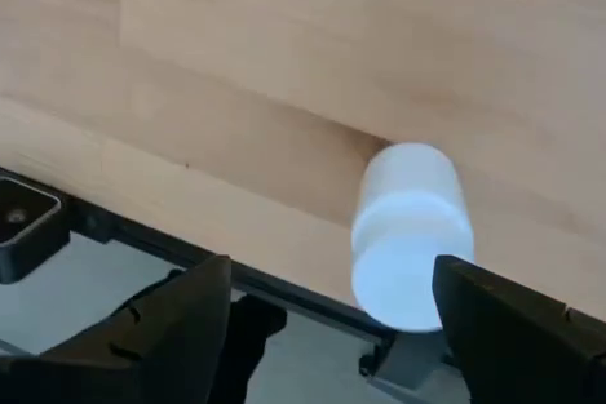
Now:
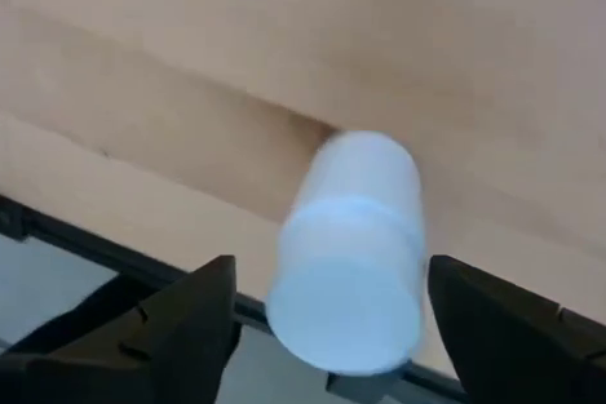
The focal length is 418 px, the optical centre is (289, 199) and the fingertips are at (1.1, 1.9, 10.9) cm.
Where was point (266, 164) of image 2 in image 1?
[328, 174]
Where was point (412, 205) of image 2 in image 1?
[459, 198]
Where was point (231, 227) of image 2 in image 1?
[298, 230]
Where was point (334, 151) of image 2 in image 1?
[388, 160]
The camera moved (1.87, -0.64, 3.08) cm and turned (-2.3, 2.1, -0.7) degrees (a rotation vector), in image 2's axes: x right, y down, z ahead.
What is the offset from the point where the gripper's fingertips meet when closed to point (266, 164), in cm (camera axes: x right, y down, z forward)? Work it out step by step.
Same point in image 1: (328, 174)
Lens distortion: small
Without the rotation = (328, 174) rotated by (2.3, -2.1, 0.7) degrees = (313, 158)
Disparity in x = 313 − 266 = 47 px
Pixels from centre = 313 − 289 = 24 px
Depth = (focal length × move right − pixels from centre × move ahead) / disparity = (418 × 1.87 − 24 × 3.08) / 47 = (781.66 − 73.92) / 47 = 707.74 / 47 = 15.1 cm
Right of the camera = (x − centre x) × depth / focal length = (266 − 289) × 15.1 / 418 = -0.8 cm
Down from the camera = (y − centre y) × depth / focal length = (164 − 199) × 15.1 / 418 = -1.3 cm
Offset = (right, down, depth) − fingertips = (-0.8, -1.3, 15.1) − (1.1, 1.9, 10.9) = (-1.9, -3.2, 4.2) cm
Would closing now pinch that exact spot? no
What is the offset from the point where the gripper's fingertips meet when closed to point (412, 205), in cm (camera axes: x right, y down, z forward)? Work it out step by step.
Same point in image 1: (459, 198)
Lens distortion: small
Without the rotation = (459, 198) rotated by (2.3, -2.1, 0.7) degrees = (442, 183)
Disparity in x = 442 − 412 = 30 px
Pixels from centre = 442 − 289 = 153 px
Depth = (focal length × move right − pixels from centre × move ahead) / disparity = (418 × 1.87 − 153 × 3.08) / 30 = (781.66 − 471.24) / 30 = 310.42 / 30 = 10.3 cm
Right of the camera = (x − centre x) × depth / focal length = (412 − 289) × 10.3 / 418 = 3.0 cm
Down from the camera = (y − centre y) × depth / focal length = (205 − 199) × 10.3 / 418 = 0.1 cm
Offset = (right, down, depth) − fingertips = (3.0, 0.1, 10.3) − (1.1, 1.9, 10.9) = (1.9, -1.8, -0.6) cm
Would closing now pinch that exact spot? maybe
